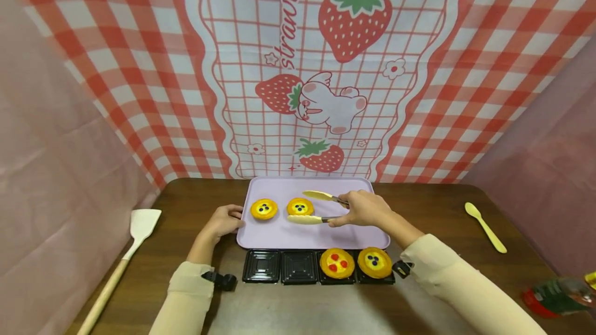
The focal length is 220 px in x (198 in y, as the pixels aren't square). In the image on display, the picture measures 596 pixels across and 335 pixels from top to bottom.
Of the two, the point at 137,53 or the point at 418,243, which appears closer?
the point at 418,243

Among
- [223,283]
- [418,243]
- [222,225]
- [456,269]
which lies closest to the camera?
[456,269]

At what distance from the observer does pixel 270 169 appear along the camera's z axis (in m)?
0.70

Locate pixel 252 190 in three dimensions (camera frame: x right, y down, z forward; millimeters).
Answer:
(-137, 78, 688)

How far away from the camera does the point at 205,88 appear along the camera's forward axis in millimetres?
482

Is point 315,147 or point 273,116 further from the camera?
point 315,147

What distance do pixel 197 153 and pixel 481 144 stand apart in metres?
0.79

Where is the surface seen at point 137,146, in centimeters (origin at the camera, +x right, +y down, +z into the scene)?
(-38.9, -5.7, 54.6)

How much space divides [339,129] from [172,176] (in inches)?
21.02

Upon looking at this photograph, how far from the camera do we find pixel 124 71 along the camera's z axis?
458 millimetres

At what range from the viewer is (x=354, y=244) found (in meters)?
0.55

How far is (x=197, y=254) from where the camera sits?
0.45 meters

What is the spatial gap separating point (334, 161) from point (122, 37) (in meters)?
0.56

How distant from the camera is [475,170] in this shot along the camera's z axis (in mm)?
675

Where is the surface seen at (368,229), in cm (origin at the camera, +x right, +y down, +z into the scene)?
(18.4, 17.9, 58.7)

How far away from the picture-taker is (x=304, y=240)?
0.56 metres

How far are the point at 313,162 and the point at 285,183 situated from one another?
0.14 m

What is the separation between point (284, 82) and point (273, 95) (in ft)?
0.14

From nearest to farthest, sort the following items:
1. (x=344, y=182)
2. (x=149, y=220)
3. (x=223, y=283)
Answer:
(x=223, y=283), (x=149, y=220), (x=344, y=182)

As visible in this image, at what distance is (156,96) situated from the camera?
1.632ft

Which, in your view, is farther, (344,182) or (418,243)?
(344,182)

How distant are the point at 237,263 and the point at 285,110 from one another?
0.40m

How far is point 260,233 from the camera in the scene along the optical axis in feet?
1.87
